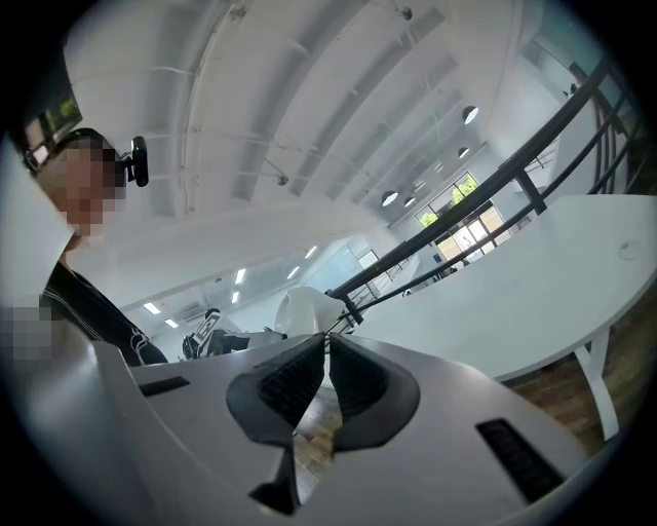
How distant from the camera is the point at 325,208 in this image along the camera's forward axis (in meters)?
6.361

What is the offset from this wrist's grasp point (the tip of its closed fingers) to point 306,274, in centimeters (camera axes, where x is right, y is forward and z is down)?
(-135.2, 952.2, 81.1)

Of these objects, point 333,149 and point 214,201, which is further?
point 333,149

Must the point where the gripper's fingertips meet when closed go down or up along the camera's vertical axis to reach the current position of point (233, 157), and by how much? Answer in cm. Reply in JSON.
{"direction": "up", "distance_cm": 238.4}

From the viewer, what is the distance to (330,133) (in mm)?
3805

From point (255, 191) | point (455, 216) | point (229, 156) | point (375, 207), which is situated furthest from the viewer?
point (375, 207)

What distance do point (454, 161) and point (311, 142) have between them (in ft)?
24.580

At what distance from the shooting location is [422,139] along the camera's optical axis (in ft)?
16.696

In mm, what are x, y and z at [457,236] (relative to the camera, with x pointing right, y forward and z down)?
(7442, 7341, -1399)

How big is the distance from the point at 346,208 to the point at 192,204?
6228 millimetres

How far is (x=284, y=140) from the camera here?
3213mm

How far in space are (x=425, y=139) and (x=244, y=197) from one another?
26.143 feet

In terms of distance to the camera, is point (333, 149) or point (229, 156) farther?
point (333, 149)

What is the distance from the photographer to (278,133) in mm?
2772

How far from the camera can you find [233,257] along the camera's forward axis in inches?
136.38

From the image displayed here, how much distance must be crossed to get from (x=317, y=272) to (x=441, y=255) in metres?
7.522

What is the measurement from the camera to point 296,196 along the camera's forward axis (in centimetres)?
538.8

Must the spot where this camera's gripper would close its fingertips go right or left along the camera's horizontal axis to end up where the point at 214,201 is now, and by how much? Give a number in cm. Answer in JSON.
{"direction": "left", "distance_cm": 290.2}

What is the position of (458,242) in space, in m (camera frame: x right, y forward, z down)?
(7.479, 7.319, -1.041)

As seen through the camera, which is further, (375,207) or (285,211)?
(375,207)

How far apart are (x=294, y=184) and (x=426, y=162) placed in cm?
708.4

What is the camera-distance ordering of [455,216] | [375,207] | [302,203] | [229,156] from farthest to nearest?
[375,207], [302,203], [229,156], [455,216]

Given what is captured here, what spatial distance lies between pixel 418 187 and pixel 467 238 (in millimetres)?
4050

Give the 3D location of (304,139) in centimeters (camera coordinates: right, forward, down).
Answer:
(-64.9, 358.3, -334.7)

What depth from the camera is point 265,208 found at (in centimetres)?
433.2

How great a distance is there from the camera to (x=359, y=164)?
549.1 cm

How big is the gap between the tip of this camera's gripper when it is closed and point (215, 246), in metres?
4.112
